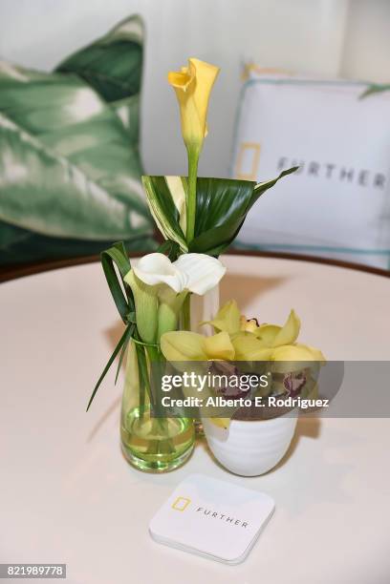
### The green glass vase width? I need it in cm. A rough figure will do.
7

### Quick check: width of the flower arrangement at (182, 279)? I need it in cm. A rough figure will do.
18

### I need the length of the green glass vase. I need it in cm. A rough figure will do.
12

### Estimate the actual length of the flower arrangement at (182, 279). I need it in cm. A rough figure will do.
37

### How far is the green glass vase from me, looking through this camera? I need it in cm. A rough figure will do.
101

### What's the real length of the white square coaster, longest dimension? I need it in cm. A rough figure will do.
10

